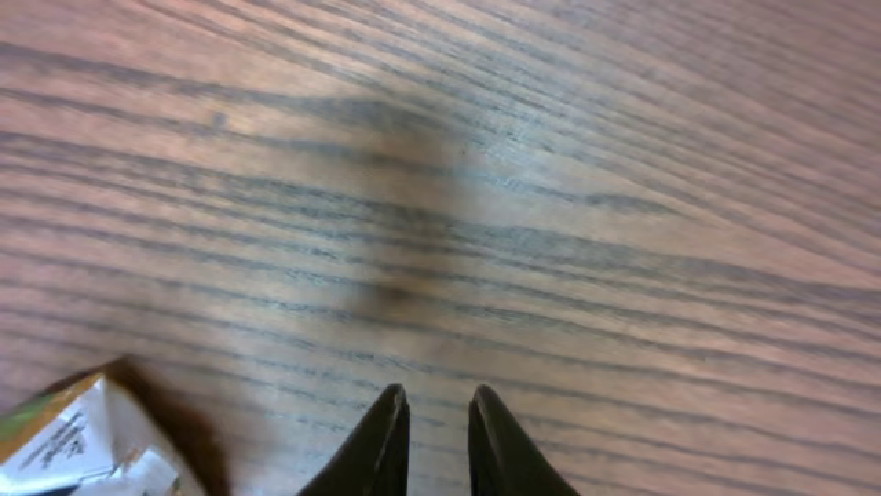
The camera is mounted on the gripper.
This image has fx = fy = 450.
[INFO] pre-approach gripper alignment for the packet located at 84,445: 88 mm left and 21 mm down
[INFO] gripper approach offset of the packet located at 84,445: 8 mm
